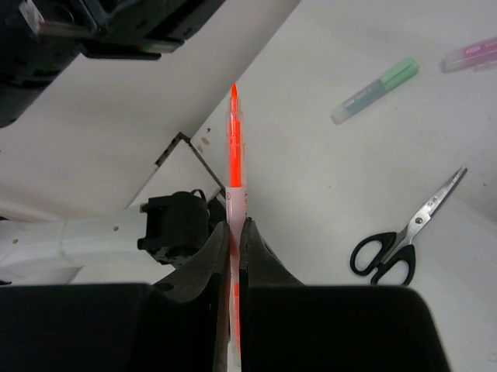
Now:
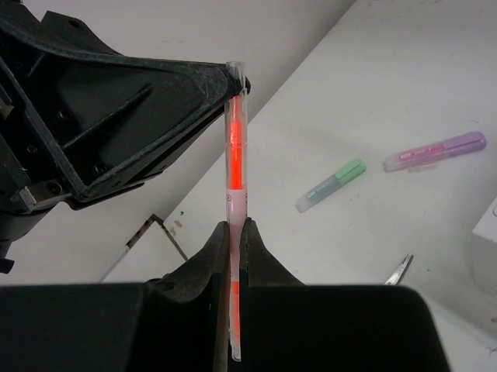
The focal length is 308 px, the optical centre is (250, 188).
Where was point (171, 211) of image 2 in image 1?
[198, 128]
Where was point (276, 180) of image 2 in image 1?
[309, 90]
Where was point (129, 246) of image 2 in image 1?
[158, 165]
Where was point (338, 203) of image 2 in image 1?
[381, 112]
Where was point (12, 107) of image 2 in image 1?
out of view
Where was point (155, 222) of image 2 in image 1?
[182, 141]
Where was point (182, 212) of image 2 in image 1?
[208, 129]
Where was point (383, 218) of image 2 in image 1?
[434, 127]
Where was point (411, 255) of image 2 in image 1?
[465, 168]
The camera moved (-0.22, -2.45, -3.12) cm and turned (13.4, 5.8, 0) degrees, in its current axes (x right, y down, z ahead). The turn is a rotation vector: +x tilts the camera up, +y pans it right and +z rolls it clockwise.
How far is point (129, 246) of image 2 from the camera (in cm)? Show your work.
Same point in image 1: (158, 165)
Lens distortion: small
Corrected for the turn = (158, 165) rotated by (-13.4, -5.8, 0) degrees = (122, 238)
Parallax in y = 238 - 246 = -8 px, too small to triangulate
Estimated depth: about 68.8 cm
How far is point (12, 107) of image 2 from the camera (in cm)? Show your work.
Same point in image 1: out of view, so can't triangulate
Estimated depth: about 13.4 cm
